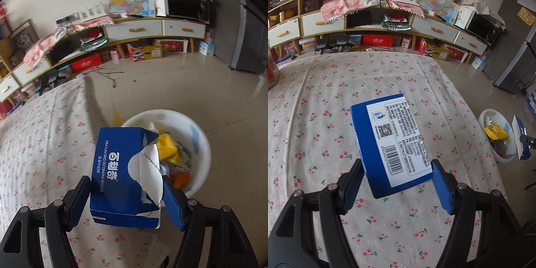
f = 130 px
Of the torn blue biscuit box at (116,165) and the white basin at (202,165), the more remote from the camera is the white basin.
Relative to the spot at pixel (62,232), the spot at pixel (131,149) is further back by 0.08 m.
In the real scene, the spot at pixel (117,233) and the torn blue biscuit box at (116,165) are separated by 0.12 m, point to point.
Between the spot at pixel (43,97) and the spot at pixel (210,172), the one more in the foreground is the spot at pixel (43,97).
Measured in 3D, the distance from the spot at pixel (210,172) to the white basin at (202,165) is 0.35 m.
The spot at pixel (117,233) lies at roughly 0.15 m from the camera.
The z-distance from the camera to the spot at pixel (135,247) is 0.20 m.
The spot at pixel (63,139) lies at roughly 0.24 m from the camera.
